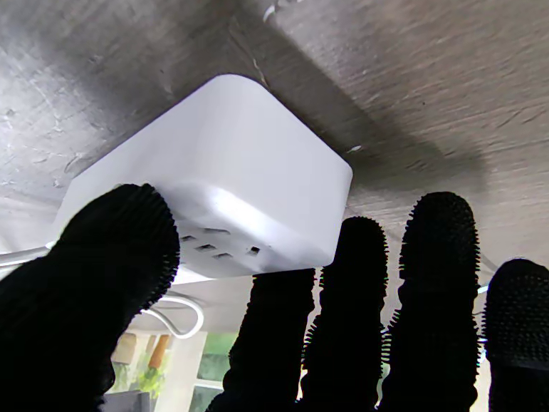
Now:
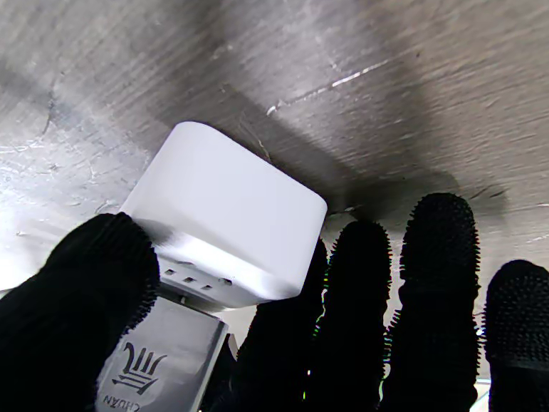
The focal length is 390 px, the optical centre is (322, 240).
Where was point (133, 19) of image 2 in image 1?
out of view
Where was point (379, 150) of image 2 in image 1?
[398, 65]
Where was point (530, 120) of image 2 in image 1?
out of view
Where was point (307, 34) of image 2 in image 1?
out of view
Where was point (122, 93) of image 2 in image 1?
out of view
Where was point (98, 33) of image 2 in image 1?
out of view
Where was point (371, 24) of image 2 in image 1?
out of view
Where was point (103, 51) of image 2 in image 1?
out of view
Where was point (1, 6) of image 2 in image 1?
out of view
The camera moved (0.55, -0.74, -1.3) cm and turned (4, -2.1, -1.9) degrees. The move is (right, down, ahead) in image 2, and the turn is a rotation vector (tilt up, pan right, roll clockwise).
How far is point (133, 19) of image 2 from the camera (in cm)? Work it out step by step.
Match in image 1: out of view, so can't triangulate
Depth by eye ≈ 6.9 cm
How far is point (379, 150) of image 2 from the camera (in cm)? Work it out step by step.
Match in image 1: (398, 65)
Lens distortion: small
Corrected for the turn = (398, 65) rotated by (-4, 2.1, 1.9) degrees = (416, 98)
Parallax in y = 98 - 150 = -52 px
Pixels from centre = 98 - 240 = -142 px
Depth = (focal length * move down - pixels from centre * move ahead) / parallax = (390 * (-0.74) - (-142) * (-1.3)) / (-52) = (-288.6 - 184.6) / (-52) = -473.2 / (-52) = 9.1 cm
